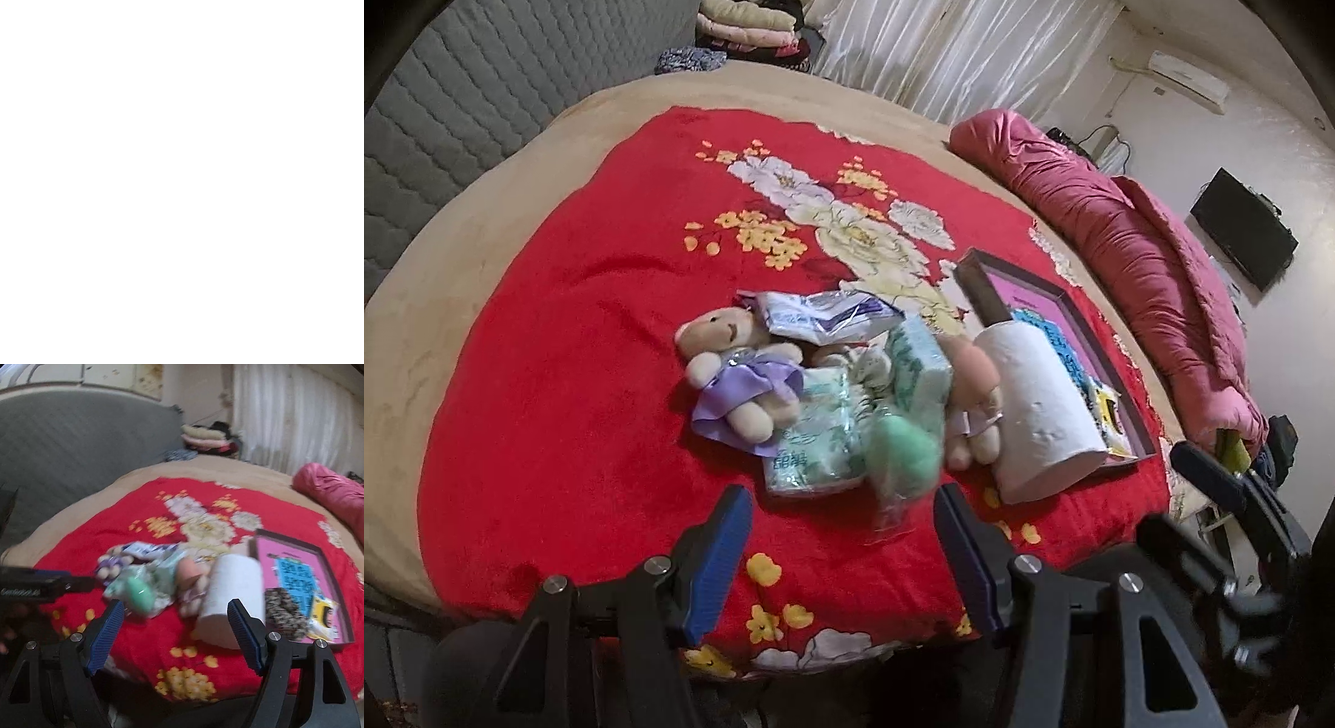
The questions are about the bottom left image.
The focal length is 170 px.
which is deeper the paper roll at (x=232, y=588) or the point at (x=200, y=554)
The point at (x=200, y=554)

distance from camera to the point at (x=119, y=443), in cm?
Roughly 83.4cm

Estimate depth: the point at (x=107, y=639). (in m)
Roughly 0.079m

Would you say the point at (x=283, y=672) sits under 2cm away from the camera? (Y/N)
N

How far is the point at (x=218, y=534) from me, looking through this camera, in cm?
Roughly 44.7cm

